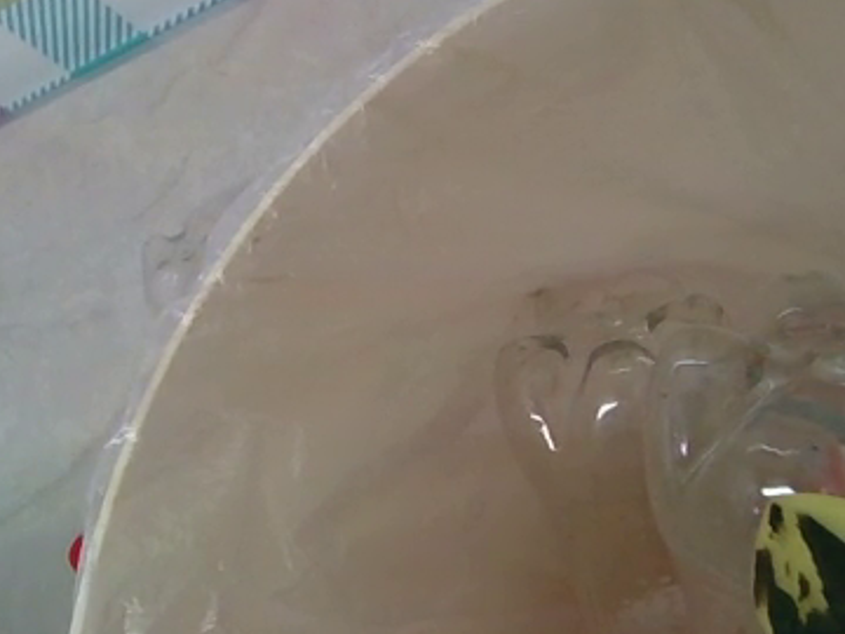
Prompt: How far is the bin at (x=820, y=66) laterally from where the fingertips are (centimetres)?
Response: 9.7 cm to the right.

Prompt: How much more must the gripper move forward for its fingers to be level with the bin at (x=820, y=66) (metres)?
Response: Approximately 0.109 m.

